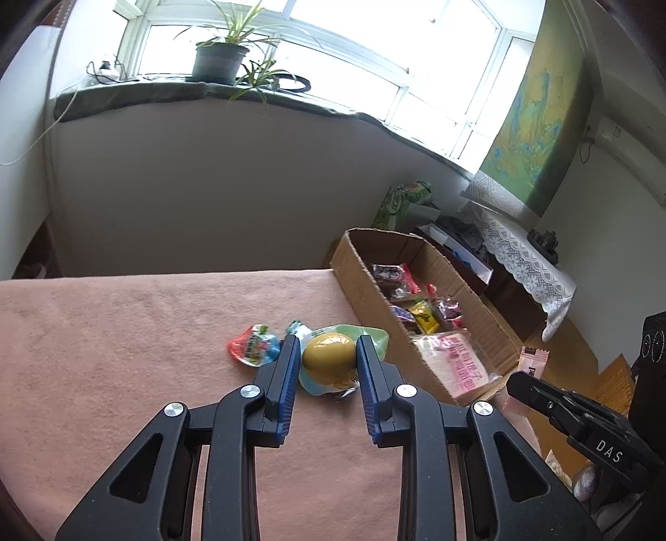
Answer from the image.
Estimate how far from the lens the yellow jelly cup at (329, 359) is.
11.3 cm.

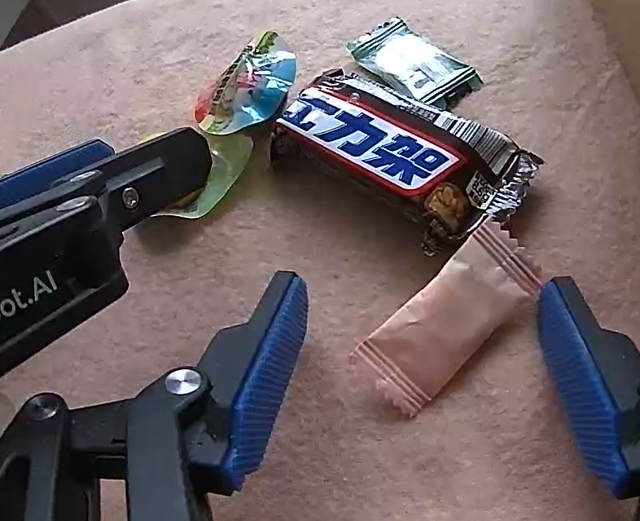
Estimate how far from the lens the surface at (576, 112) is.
13.6 cm.

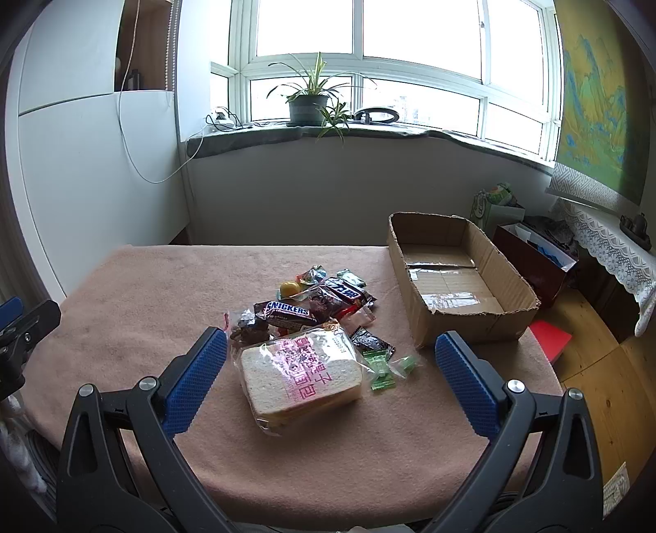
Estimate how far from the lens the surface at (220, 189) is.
82.3 cm.

